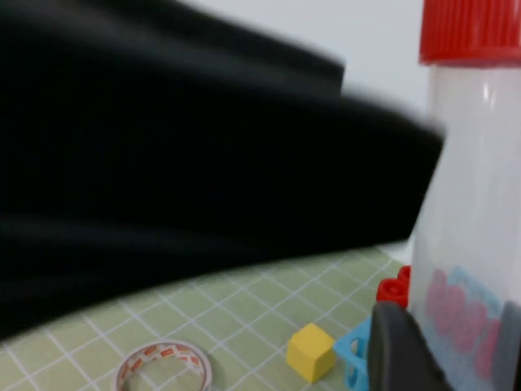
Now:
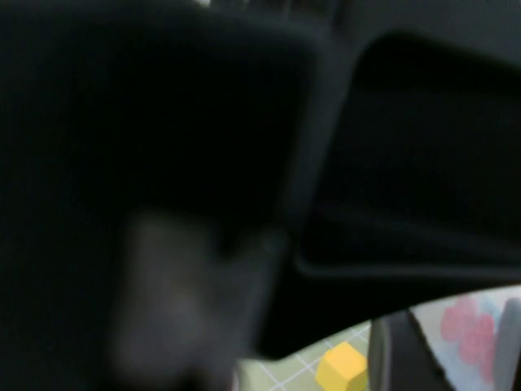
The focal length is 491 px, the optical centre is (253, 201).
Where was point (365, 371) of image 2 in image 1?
[331, 350]
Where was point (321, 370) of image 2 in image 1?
[290, 352]
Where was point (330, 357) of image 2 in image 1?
[297, 338]
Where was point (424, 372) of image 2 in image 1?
on the gripper
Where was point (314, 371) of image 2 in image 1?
[285, 354]
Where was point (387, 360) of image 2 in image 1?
on the gripper
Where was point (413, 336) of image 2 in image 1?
on the gripper
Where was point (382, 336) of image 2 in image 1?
on the gripper
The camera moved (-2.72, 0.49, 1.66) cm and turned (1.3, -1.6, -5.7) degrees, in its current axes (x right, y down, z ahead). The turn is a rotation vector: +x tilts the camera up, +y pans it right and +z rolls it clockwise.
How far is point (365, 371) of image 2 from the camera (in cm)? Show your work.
Same point in image 1: (331, 350)
Lens distortion: small
With the camera's turn undone = (331, 350) rotated by (-1.3, 1.6, 5.7) degrees = (330, 371)
Parallax in x = 330 − 365 = -35 px
Pixels from centre = 330 − 253 = 77 px
Depth = (focal length × move right − pixels from centre × move ahead) / parallax = (491 × (-2.72) − 77 × 1.66) / (-35) = (-1335.52 − 127.82) / (-35) = -1463.34 / (-35) = 41.8 cm
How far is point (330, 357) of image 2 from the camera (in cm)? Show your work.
Same point in image 1: (297, 338)
Lens distortion: small
With the camera's turn undone = (297, 338) rotated by (-1.3, 1.6, 5.7) degrees = (297, 355)
Parallax in x = 297 − 330 = -33 px
Pixels from centre = 297 − 253 = 44 px
Depth = (focal length × move right − pixels from centre × move ahead) / parallax = (491 × (-2.72) − 44 × 1.66) / (-33) = (-1335.52 − 73.04) / (-33) = -1408.56 / (-33) = 42.7 cm
